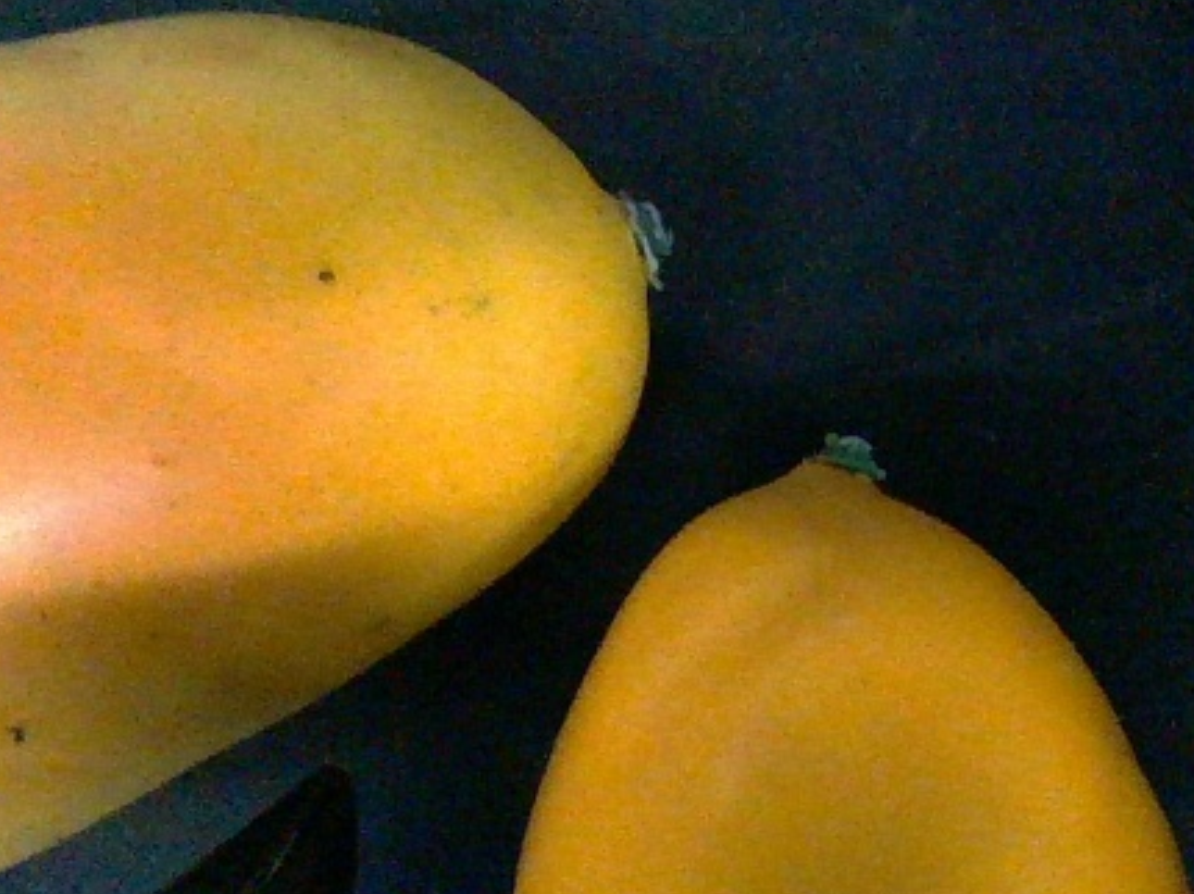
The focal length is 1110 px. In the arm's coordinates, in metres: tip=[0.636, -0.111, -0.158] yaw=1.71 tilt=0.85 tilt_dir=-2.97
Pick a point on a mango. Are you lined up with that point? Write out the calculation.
Mango: at (856, 892)
Spot straight below the gripper: (804, 815)
Gap right in the image: about 0.002 m
Gap up in the image: about -0.007 m
Image right, in the arm's axes = (cos(yaw), sin(yaw)) = (cos(1.71), sin(1.71)) = (-0.139, 0.990)
Image up, in the arm's axes = (-sin(yaw), cos(yaw)) = (-0.990, -0.139)
Move = gap right * image right + gap up * image up = 0.002 * (-0.139, 0.990) + (-0.007) * (-0.990, -0.139) = (0.007, 0.003) m
New position = tip + move = (0.636, -0.111) + (0.007, 0.003) = (0.643, -0.108) m
Length of the move = sqrt(0.007^2 + 0.003^2) = 0.008 m
Lined up (within 0.02 m)? 0.008 < 0.02, so yes
